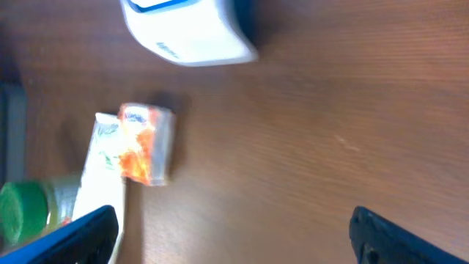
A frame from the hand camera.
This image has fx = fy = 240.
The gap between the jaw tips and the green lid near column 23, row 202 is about 11.0 inches.
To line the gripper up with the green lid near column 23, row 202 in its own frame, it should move 8.9 inches to the left and 4.1 inches down.
